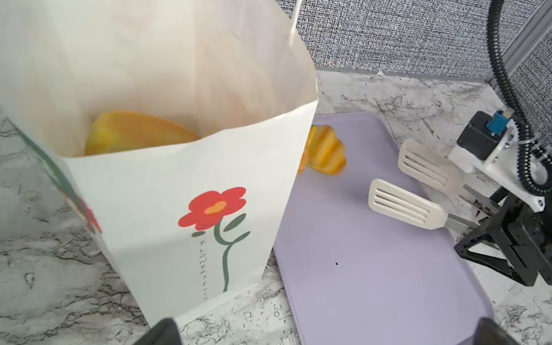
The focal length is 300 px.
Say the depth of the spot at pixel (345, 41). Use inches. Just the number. 24.2
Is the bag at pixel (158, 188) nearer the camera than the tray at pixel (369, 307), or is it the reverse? bag
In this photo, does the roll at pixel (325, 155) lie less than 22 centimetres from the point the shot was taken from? No
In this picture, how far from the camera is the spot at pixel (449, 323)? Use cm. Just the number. 36.5
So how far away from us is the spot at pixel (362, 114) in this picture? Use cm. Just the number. 55.0
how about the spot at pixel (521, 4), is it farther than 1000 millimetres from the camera No
